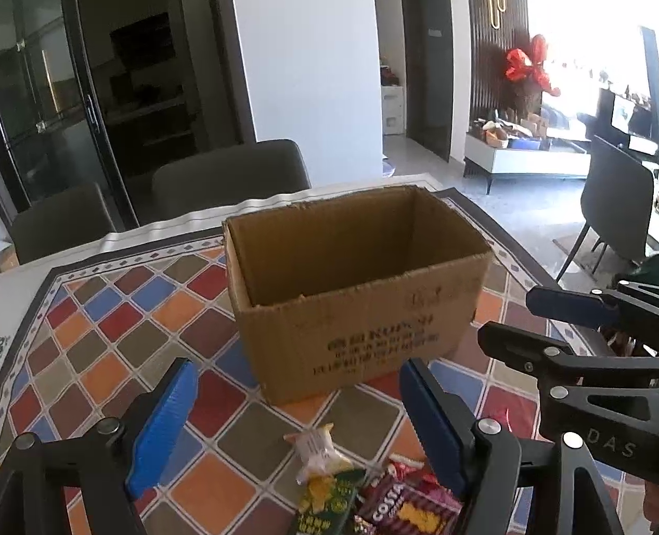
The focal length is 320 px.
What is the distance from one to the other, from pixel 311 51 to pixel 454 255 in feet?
3.982

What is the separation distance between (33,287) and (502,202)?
2.635 m

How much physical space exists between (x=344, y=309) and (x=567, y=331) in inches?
14.04

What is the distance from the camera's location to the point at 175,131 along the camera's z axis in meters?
2.788

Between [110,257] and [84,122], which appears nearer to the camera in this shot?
[110,257]

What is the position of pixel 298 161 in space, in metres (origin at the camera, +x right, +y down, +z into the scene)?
(-0.070, -0.248, 0.720)

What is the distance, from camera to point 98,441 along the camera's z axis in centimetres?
5.7

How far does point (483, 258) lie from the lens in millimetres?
254

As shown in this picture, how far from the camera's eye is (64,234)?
0.666 meters

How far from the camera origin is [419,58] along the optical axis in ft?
9.374

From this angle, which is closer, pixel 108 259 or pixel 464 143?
pixel 108 259

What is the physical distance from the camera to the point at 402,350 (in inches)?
12.09

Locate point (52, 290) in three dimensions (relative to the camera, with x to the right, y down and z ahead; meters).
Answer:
(-0.578, 0.043, 0.486)

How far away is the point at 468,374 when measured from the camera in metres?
0.331

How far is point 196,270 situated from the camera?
50.8cm

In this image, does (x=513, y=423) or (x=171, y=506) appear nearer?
(x=171, y=506)

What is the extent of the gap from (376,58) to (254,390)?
1416mm

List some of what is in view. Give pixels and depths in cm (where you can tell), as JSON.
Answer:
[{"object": "green packet", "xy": [328, 502], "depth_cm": 21.7}, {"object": "dark chair", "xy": [614, 216]}, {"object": "open cardboard box", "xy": [354, 289], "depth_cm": 23.2}, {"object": "small pale packet", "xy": [318, 450], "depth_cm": 24.6}, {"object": "maroon Costa packet", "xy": [406, 507], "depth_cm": 20.4}]
